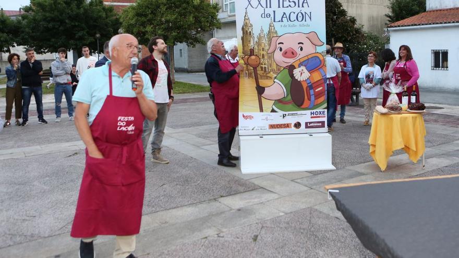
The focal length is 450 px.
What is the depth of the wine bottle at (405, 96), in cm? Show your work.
Endpoints: (405, 87), (404, 105)
Actual size ≈ 26.9 cm
Size in pixels = √((405 - 404)² + (105 - 87)²) = 18 px
Depth = focal length · actual size / size in pixels = 450 · 26.9 / 18 = 672.5 cm
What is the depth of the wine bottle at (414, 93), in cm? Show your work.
Endpoints: (413, 85), (413, 102)
Actual size ≈ 28.8 cm
Size in pixels = 102 - 85 = 17 px
Depth = focal length · actual size / size in pixels = 450 · 28.8 / 17 = 762.4 cm
